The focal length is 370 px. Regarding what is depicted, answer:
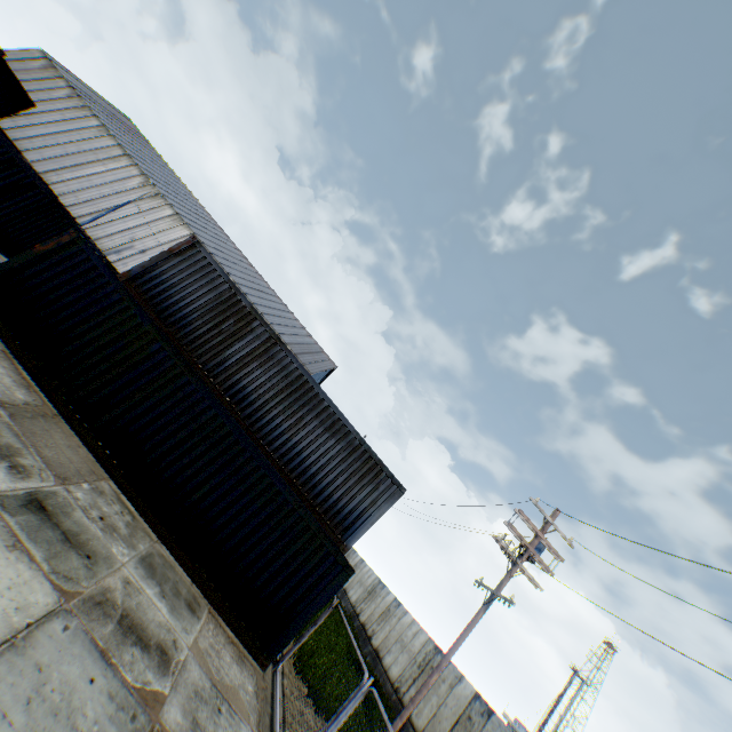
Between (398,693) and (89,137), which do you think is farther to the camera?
(89,137)

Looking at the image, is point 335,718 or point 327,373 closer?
point 335,718

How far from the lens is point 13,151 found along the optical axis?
526 inches

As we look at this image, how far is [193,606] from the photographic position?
802 cm

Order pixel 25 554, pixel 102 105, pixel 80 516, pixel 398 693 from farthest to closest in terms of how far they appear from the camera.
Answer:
pixel 102 105
pixel 398 693
pixel 80 516
pixel 25 554

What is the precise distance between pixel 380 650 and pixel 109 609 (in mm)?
21216

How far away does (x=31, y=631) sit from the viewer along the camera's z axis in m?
4.23

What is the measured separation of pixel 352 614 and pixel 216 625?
23026 mm

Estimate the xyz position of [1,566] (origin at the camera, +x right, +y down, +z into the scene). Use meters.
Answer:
(-4.48, 2.47, 4.50)

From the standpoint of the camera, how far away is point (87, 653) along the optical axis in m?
4.69

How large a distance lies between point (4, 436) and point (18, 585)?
317 centimetres

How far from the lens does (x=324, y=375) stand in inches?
2060

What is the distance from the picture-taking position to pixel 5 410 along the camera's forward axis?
705 centimetres

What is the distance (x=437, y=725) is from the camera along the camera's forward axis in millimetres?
14938

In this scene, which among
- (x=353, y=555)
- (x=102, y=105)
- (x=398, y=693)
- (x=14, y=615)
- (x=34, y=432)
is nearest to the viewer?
(x=14, y=615)

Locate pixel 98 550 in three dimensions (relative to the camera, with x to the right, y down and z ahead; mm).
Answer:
(-4717, 3263, 6465)

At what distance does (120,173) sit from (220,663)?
156 ft

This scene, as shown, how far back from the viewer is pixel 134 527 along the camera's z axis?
27.0ft

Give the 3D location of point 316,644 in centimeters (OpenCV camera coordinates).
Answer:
(-189, 1056, 1388)

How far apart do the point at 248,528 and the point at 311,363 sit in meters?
33.1

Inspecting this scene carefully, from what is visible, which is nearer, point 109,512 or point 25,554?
point 25,554

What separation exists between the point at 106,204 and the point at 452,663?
4757 centimetres

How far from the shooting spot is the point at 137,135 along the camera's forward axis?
50312 mm
